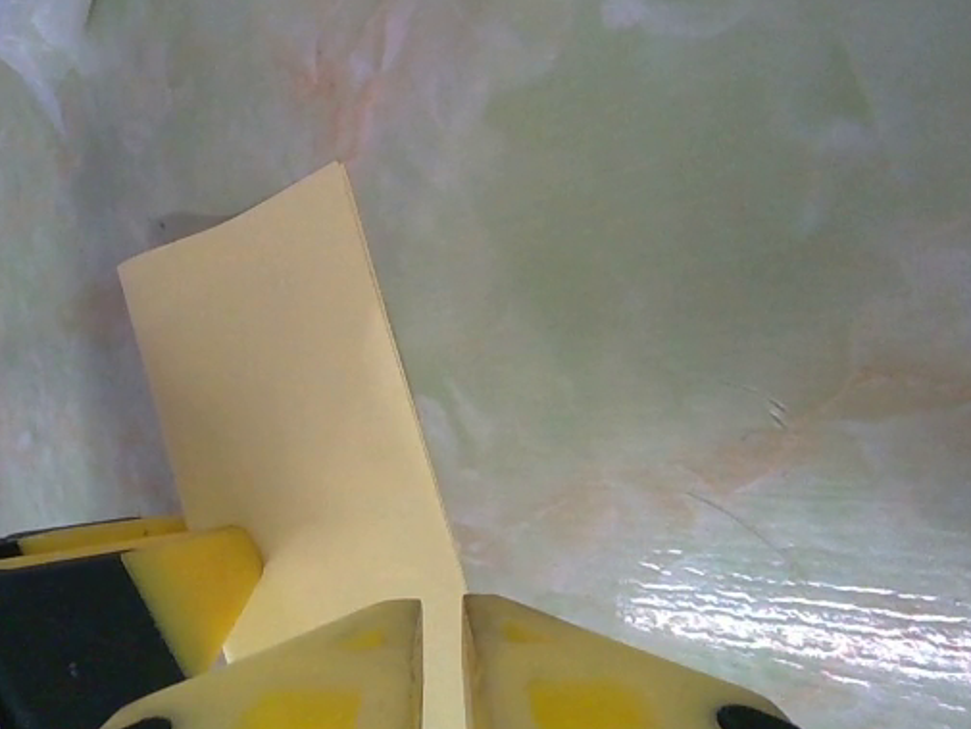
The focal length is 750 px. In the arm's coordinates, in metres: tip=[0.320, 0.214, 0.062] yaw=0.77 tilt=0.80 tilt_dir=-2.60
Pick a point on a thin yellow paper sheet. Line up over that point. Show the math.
Thin yellow paper sheet: pixel (293, 435)
Going straight down, the gripper lands at: (644, 498)
Error right in the picture ≈ -0.099 m
Error up in the picture ≈ -0.015 m, ignoring height (the point only appears above the landing spot because of the viewpoint)
Picture right, in the arm's axes = (cos(yaw), sin(yaw)) = (cos(0.77), sin(0.77)) = (0.718, 0.696)
Picture up, in the arm's axes = (-sin(yaw), cos(yaw)) = (-0.696, 0.718)
Move = error right × picture right + error up × picture up = -0.099 × (0.718, 0.696) + (-0.015) × (-0.696, 0.718) = (-0.061, -0.080) m
Target = tip + move = (0.320, 0.214) + (-0.061, -0.080) = (0.259, 0.134) m
Distance to move = √((-0.061)² + (-0.080)²) = 0.101 m
Lined up before moving (within 0.02 m)? 0.101 ≥ 0.02, so no
